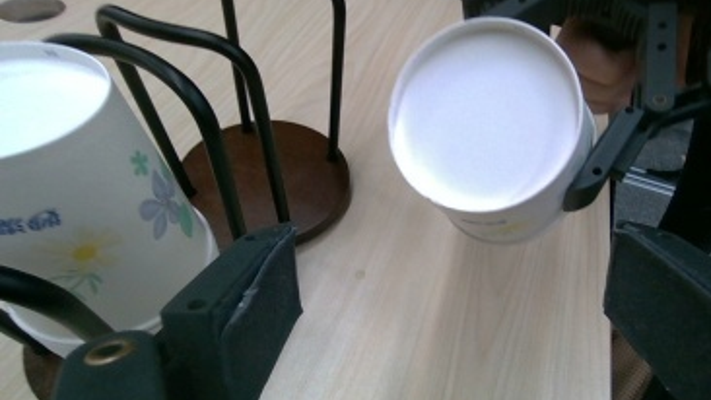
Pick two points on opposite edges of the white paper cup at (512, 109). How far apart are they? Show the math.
Actual span ≈ 5.1 cm
Edge pixels: (425, 198), (566, 56)
Span in the image = sqrt((566 - 425)^2 + (198 - 56)^2) = 200 px
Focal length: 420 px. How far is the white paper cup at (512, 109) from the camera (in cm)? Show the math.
Distance from the camera = focal length * actual span / span in the image = 420 * 5.1 / 200 = 10.7 cm
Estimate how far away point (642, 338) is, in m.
0.083
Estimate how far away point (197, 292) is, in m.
0.069
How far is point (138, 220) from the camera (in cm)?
13.3
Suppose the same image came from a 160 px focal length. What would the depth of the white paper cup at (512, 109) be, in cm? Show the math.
Distance from the camera = focal length * actual span / span in the image = 160 * 5.1 / 200 = 4.1 cm
